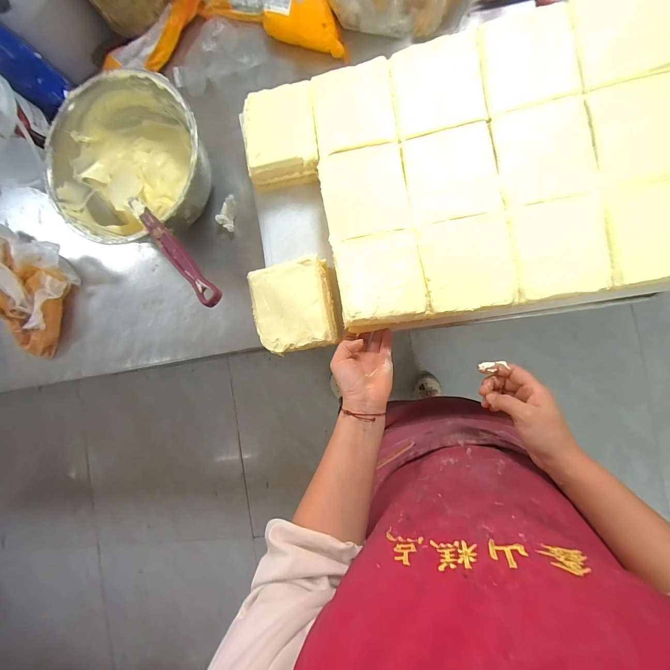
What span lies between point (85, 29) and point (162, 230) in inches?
16.67

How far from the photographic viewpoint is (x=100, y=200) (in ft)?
1.871

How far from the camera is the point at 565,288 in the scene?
40.0 centimetres

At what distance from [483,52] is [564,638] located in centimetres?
59.4

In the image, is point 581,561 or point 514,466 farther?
point 514,466

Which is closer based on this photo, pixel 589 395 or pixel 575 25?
pixel 575 25

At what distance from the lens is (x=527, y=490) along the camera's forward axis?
34.1cm

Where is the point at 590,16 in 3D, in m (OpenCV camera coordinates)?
(0.316, -0.394, 0.401)

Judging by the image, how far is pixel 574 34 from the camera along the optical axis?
405mm

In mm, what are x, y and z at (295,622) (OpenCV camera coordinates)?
(-30, 223, 252)

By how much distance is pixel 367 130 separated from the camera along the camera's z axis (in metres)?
0.449

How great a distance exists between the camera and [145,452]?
1377mm

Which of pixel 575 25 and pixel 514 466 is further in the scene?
pixel 575 25

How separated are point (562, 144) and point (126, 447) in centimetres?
168.6

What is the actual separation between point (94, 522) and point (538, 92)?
1989 mm

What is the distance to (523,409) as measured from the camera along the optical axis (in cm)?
35.5

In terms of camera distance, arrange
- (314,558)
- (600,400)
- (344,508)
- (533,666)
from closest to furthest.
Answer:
(533,666)
(314,558)
(344,508)
(600,400)

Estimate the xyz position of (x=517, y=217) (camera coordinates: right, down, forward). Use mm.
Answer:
(232, -149, 411)

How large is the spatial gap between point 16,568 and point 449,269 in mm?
2175

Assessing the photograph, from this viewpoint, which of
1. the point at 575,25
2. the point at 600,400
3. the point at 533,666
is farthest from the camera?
the point at 600,400

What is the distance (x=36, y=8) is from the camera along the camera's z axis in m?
0.485

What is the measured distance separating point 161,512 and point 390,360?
1.414 m

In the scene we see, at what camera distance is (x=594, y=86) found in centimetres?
40.3
